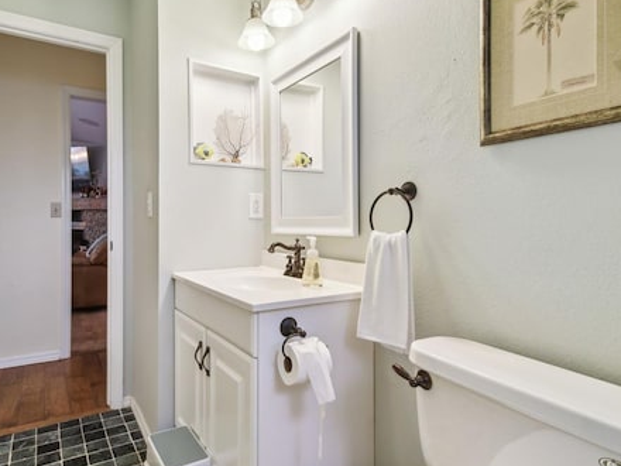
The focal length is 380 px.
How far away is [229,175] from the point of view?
1.82 meters

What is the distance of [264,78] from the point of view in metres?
1.89

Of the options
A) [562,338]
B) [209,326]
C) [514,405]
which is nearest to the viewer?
[514,405]

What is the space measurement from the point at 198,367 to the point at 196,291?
0.29 meters

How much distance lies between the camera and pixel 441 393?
0.91 m

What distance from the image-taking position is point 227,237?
1.82m

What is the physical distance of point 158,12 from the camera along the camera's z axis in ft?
5.23

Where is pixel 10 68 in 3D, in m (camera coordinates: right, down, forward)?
(-2.12, -1.16, 2.38)

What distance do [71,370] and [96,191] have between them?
388cm

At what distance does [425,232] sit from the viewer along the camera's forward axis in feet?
3.83

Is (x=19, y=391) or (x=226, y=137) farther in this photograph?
(x=19, y=391)

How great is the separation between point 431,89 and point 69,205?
2.67 meters

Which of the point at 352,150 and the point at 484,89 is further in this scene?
the point at 352,150

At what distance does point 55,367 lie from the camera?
253cm

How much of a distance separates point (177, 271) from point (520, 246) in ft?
4.30

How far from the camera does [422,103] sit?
116 cm

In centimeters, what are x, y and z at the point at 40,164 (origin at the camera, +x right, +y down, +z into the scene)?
(-198, -50, 252)

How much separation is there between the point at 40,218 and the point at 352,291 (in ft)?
8.14

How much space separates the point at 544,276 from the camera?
0.92m

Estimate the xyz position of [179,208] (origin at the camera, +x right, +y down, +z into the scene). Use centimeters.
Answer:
(-61, -12, 167)

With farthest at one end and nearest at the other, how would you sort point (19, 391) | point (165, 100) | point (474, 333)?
1. point (19, 391)
2. point (165, 100)
3. point (474, 333)

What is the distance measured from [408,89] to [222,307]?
3.03 ft

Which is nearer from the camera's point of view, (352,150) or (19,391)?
(352,150)
